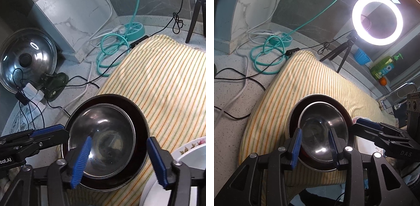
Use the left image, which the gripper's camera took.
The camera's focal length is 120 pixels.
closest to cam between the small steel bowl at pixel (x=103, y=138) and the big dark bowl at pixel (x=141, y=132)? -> the big dark bowl
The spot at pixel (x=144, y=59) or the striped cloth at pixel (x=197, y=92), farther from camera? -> the spot at pixel (x=144, y=59)
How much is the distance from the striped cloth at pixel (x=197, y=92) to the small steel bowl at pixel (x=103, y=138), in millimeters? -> approximately 192 mm
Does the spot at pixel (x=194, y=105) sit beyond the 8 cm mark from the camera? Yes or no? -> yes
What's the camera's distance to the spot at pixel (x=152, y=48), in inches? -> approximately 11.4 in
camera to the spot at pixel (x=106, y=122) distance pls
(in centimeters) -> approximately 18.3 cm
